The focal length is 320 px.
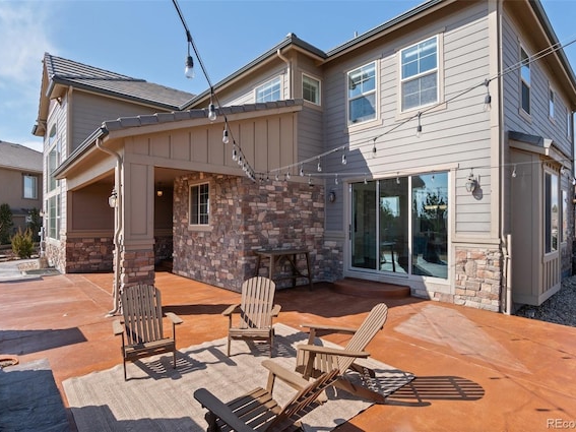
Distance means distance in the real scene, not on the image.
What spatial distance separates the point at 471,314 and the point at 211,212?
5907mm

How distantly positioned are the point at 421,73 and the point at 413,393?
612cm

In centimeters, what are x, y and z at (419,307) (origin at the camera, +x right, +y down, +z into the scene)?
(242, 169, 593)

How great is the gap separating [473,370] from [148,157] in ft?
18.6

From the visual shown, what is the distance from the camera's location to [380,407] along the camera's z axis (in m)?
2.88

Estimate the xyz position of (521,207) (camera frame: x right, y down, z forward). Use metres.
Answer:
(4.37, -0.15, 6.00)

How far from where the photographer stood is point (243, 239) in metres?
7.11

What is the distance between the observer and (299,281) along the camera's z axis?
26.5 feet

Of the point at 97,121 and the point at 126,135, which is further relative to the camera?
the point at 97,121

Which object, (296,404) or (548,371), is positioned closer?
(296,404)

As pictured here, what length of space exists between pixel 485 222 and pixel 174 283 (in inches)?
283

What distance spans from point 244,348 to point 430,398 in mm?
2247

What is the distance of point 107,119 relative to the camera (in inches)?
415

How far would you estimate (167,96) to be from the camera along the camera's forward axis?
13015 millimetres

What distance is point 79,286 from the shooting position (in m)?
7.98

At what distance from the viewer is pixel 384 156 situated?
7.34 metres

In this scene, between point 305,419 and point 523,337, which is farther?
point 523,337

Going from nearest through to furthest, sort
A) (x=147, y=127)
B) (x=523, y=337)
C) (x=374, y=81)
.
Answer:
1. (x=523, y=337)
2. (x=147, y=127)
3. (x=374, y=81)

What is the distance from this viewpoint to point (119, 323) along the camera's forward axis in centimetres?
350

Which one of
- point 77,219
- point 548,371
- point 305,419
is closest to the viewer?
point 305,419

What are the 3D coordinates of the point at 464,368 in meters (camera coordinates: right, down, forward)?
(1.99, 1.71, 3.60)

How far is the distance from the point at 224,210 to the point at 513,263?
614 cm

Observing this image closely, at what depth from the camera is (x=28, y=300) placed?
21.7 feet
